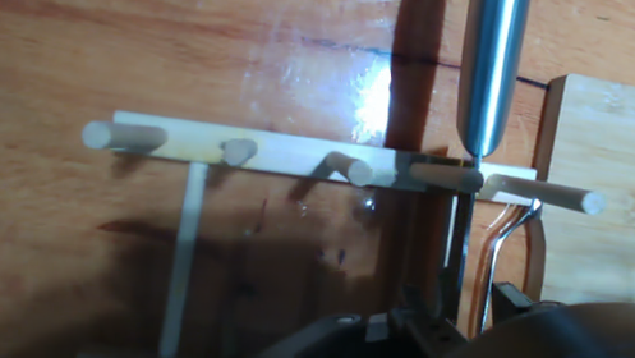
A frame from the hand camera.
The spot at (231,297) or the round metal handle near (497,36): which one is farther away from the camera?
The spot at (231,297)

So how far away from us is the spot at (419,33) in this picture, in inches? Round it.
Around 12 inches

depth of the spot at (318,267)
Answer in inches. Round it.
Around 12 inches

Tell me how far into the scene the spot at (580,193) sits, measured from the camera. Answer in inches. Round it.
Around 8 inches

